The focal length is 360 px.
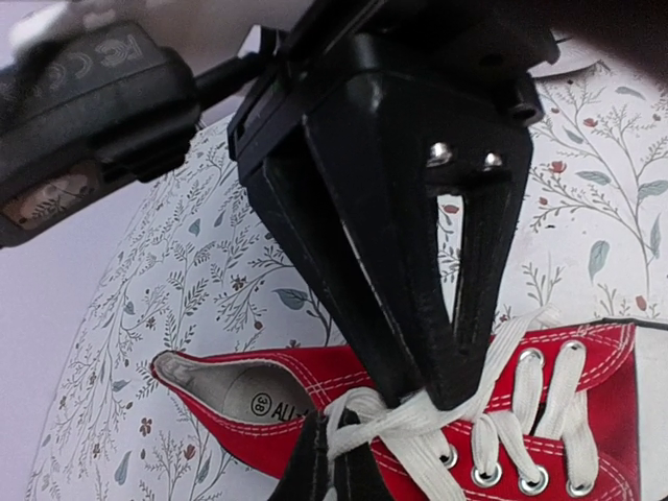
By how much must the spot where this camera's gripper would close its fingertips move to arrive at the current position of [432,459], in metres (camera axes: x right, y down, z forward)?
(0.031, 0.015, 0.001)

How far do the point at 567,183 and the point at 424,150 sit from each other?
0.179 m

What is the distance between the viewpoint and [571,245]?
0.164 m

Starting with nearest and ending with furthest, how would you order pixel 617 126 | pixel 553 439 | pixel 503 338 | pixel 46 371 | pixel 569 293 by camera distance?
pixel 553 439, pixel 503 338, pixel 569 293, pixel 617 126, pixel 46 371

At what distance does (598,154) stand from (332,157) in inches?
8.46

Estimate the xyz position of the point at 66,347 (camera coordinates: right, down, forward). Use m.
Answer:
(-0.352, 0.135, 0.370)

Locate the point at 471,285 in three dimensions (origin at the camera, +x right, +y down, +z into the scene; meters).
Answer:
(0.038, 0.011, 0.090)

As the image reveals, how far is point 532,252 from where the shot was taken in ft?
0.574

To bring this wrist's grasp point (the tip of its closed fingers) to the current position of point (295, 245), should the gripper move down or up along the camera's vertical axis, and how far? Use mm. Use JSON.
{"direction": "up", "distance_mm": 52}

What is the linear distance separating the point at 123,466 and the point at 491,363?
0.282m

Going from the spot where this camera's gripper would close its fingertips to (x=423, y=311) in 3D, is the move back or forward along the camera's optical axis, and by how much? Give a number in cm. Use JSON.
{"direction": "back", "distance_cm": 2.0}

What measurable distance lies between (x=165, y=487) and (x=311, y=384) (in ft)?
0.554

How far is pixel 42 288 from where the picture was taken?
35.7 cm

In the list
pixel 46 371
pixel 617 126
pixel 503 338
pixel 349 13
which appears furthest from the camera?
pixel 46 371

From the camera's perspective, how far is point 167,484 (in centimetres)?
18.9

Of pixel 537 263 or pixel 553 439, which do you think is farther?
pixel 537 263

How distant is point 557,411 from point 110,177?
0.143 m

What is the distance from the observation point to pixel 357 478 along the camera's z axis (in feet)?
0.201

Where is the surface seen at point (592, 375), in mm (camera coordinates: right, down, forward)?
(86, 43, 91)

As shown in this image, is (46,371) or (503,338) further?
(46,371)

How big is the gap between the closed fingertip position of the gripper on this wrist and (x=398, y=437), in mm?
22

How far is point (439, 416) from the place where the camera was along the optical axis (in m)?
0.097

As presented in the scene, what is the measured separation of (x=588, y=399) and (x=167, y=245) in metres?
0.406

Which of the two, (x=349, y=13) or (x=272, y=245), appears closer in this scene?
(x=349, y=13)

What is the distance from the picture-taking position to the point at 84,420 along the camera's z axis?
0.272 metres

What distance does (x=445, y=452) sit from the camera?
0.098 metres

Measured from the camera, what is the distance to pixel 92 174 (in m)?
0.063
